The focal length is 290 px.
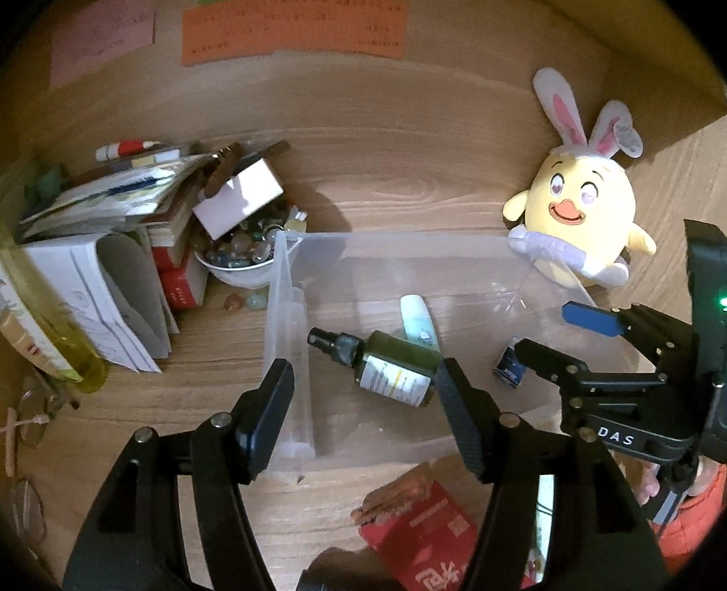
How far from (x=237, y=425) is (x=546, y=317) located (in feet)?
0.946

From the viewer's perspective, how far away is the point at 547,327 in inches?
9.76

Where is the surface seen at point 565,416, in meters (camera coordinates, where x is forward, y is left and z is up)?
(0.105, -0.099, -0.060)

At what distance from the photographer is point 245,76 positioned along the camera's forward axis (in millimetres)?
183

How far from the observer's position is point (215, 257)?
0.698 ft

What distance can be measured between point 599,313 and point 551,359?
0.247 feet

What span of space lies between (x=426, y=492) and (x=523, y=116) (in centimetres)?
39.4

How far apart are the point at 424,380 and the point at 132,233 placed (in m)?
0.221

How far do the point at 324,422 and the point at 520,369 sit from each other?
16.7 centimetres

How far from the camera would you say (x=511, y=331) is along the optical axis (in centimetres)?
25.6

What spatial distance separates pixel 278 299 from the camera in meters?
0.159

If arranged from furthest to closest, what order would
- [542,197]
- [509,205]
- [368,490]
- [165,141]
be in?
[509,205], [542,197], [165,141], [368,490]

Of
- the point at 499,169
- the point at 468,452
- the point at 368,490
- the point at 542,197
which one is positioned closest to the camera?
the point at 468,452

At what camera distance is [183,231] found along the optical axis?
0.640 feet

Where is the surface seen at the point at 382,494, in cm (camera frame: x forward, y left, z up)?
(14.6, -1.1, -12.4)

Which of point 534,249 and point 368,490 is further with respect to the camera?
point 534,249

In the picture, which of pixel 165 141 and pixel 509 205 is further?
pixel 509 205

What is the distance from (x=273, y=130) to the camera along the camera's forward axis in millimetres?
231

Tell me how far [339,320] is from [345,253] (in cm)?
6.1

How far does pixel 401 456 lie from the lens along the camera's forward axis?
172 millimetres

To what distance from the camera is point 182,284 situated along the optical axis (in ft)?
0.666

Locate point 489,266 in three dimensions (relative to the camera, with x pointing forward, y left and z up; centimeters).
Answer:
(25.8, -12.3, 2.8)

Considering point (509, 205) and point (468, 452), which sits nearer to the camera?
point (468, 452)
